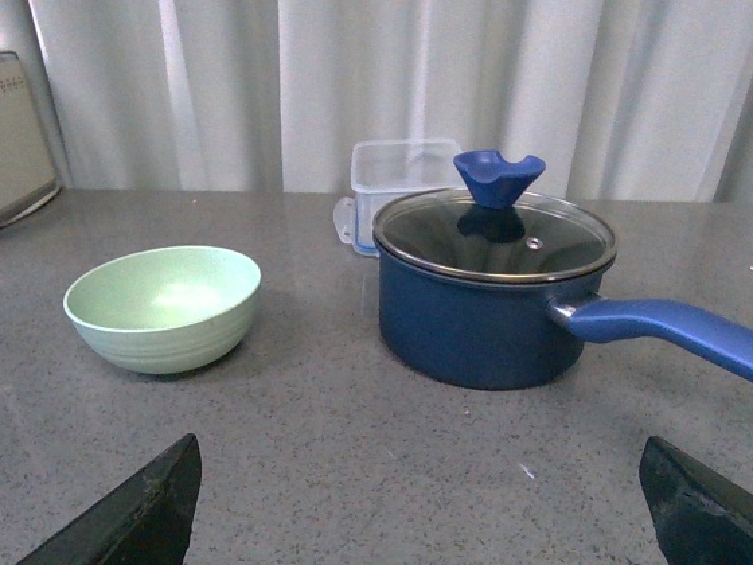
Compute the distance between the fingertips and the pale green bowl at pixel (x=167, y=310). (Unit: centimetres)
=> 37.2 centimetres
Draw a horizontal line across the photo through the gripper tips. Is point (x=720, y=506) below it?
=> yes
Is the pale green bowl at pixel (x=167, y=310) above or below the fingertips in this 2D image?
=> above
